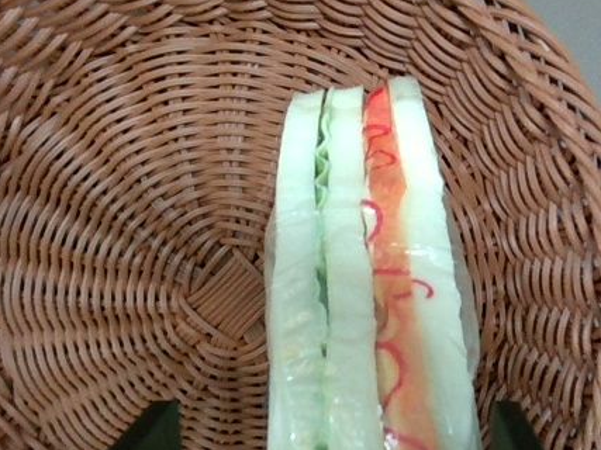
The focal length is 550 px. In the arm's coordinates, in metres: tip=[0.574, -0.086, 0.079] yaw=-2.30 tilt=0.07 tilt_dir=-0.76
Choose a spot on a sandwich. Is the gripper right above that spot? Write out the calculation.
Sandwich: pixel (366, 342)
Spot straight below the gripper: (340, 412)
Gap right in the picture ≈ 0.009 m
Gap up in the picture ≈ 0.028 m
Picture right, in the arm's axes = (cos(yaw), sin(yaw)) = (cos(-2.30), sin(-2.30)) = (-0.666, -0.746)
Picture up, in the arm's axes = (-sin(yaw), cos(yaw)) = (0.746, -0.666)
Move = gap right · picture right + gap up · picture up = 0.009 · (-0.666, -0.746) + 0.028 · (0.746, -0.666) = (0.015, -0.025) m
New position = tip + move = (0.574, -0.086) + (0.015, -0.025) = (0.589, -0.111) m
Distance to move = √(0.015² + (-0.025)²) = 0.029 m
Lined up (within 0.02 m)? 0.029 ≥ 0.02, so no
